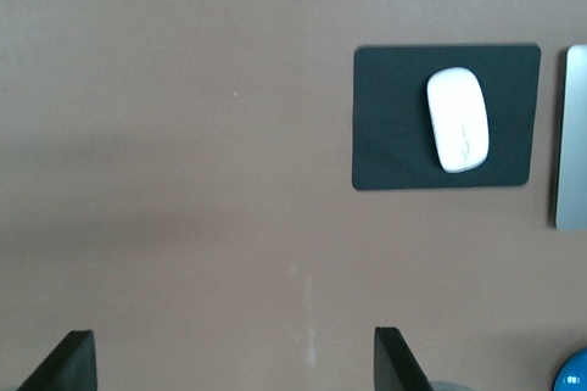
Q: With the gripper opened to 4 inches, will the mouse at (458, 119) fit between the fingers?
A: yes
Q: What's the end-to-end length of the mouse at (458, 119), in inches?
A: about 4.5 inches
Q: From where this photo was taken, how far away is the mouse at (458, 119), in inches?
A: about 20.3 inches
